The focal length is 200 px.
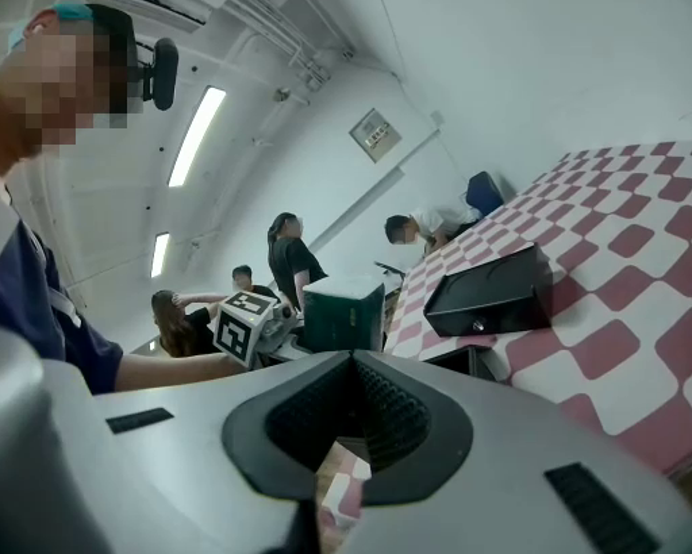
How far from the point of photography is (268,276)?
12.334 feet

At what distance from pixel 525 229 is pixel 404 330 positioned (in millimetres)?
483

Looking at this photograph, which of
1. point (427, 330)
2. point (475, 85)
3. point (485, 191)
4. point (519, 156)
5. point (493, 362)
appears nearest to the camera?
point (493, 362)

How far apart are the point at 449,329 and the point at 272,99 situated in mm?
3239

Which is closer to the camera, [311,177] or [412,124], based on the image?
[412,124]

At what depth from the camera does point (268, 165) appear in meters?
2.813

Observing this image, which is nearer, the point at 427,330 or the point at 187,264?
the point at 427,330

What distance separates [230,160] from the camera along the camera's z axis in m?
2.640

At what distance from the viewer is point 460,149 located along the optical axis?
1.864 m

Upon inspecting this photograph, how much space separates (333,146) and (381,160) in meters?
0.703

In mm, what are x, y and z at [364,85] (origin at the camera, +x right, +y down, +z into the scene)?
(212, -2405, 1919)

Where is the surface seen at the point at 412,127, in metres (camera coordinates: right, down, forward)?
(0.799, -1.774, 1.978)

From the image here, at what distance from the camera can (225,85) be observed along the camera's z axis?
1.493 metres

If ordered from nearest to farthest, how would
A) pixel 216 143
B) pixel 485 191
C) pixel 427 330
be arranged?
pixel 427 330, pixel 485 191, pixel 216 143

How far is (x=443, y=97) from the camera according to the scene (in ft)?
4.075

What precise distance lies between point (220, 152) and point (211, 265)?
9.039 ft

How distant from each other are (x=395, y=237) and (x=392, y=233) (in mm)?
42

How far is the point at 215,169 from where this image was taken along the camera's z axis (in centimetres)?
260.6

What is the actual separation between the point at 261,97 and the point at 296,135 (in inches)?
28.29

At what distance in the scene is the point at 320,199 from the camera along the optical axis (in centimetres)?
278.8

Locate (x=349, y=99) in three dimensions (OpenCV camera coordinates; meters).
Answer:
(0.024, -2.284, 2.057)

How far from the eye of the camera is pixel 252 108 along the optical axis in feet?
6.647

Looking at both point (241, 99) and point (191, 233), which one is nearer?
point (241, 99)
